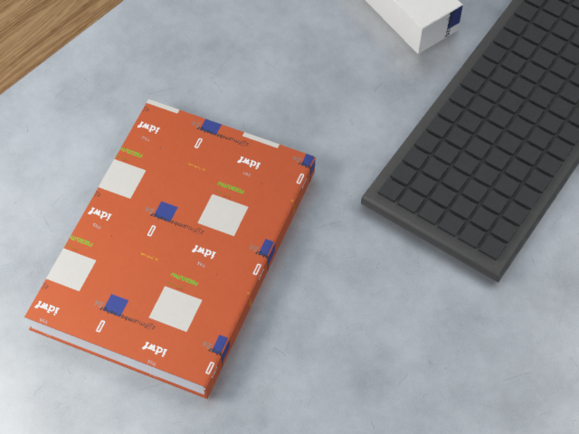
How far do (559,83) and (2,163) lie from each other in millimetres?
479

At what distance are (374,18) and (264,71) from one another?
0.382ft

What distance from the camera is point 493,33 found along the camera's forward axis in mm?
1149

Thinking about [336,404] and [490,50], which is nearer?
[336,404]

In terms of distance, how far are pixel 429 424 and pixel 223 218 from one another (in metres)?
0.230

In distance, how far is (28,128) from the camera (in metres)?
1.107

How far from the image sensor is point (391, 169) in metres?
1.074

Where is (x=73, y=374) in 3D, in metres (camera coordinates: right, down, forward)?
(-0.164, 0.120, 0.991)

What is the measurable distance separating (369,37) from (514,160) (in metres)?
0.183

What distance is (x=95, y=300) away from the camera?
998 mm

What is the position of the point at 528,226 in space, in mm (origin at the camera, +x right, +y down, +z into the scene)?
(193, 8, 1048)

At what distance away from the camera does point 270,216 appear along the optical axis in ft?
3.409

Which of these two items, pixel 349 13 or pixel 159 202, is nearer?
pixel 159 202

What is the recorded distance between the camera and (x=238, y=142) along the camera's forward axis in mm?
1075

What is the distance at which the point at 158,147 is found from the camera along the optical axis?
1.071 meters

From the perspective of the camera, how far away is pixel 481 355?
1004 millimetres

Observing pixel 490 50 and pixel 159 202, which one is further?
pixel 490 50

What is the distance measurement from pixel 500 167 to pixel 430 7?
6.41 inches

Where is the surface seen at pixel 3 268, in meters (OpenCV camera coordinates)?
(-0.228, 0.041, 1.038)

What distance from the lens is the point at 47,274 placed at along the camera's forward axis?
1035mm

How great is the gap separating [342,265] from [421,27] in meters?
0.229
